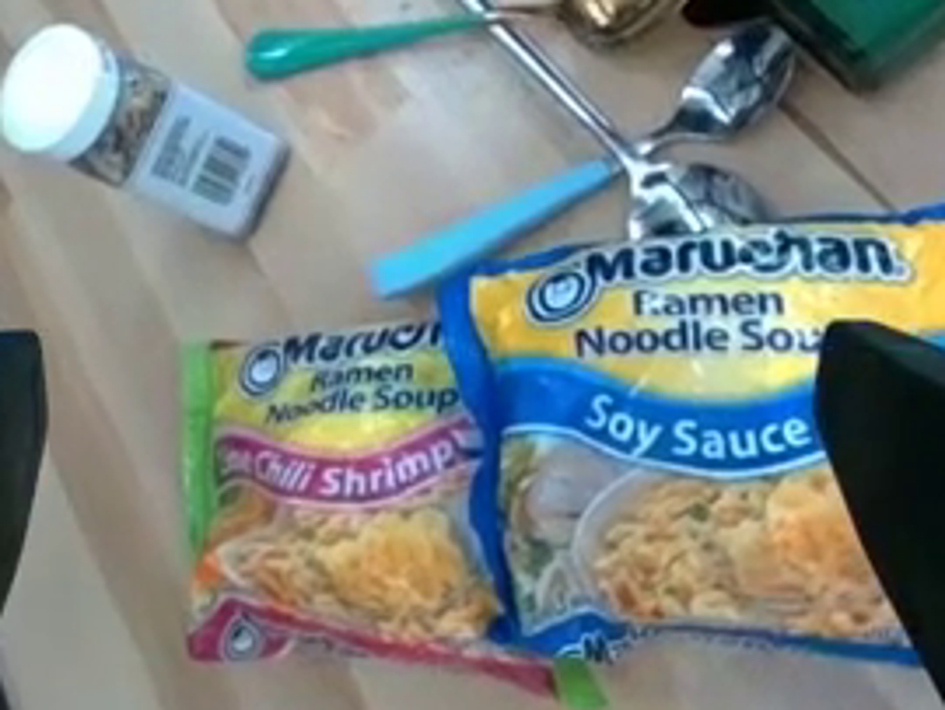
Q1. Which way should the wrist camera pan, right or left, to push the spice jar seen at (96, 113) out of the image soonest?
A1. right

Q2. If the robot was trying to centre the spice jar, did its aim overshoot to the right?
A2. yes

